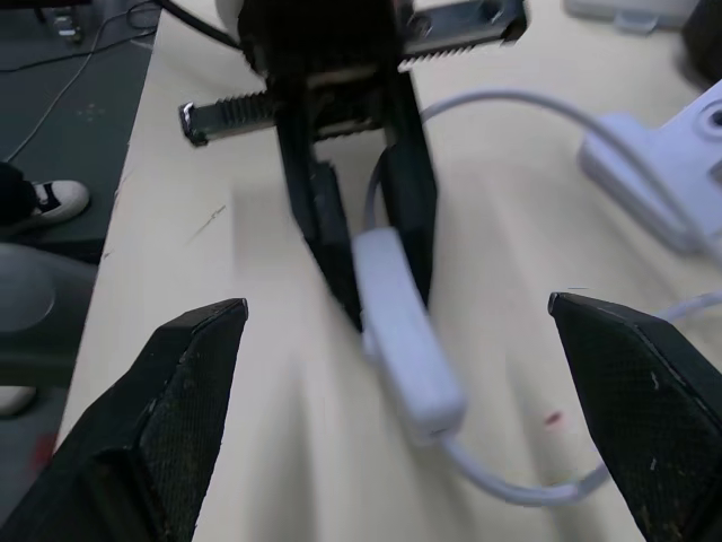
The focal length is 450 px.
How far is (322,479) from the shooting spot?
0.14 meters

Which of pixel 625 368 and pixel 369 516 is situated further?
pixel 369 516

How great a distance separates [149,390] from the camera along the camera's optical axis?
0.208ft

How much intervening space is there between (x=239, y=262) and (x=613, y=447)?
141mm

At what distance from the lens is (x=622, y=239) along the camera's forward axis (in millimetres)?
188

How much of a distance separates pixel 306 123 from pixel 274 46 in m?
0.02

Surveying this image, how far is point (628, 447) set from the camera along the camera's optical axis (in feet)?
0.24

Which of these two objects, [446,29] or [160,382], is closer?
[160,382]

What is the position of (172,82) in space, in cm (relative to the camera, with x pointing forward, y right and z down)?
(23.1, -9.6, -9.8)

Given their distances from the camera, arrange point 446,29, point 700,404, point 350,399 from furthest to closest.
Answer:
point 350,399, point 446,29, point 700,404

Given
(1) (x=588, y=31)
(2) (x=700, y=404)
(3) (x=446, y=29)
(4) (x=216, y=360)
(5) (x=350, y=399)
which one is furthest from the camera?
(1) (x=588, y=31)

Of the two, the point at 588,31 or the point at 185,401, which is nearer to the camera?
the point at 185,401

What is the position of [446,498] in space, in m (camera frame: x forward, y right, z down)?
(0.137, 0.028, 0.070)

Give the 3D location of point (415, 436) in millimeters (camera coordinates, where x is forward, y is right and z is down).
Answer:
(105, 14, 39)

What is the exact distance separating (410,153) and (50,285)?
0.29 meters

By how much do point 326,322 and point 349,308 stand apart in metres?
0.04

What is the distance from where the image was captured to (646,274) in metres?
0.18

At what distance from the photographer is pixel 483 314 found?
169 millimetres

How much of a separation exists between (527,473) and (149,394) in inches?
4.86

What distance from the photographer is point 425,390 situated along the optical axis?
98 millimetres

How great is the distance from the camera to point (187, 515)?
6.9 centimetres

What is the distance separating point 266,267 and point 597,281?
0.13m

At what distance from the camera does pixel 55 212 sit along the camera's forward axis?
1058 mm
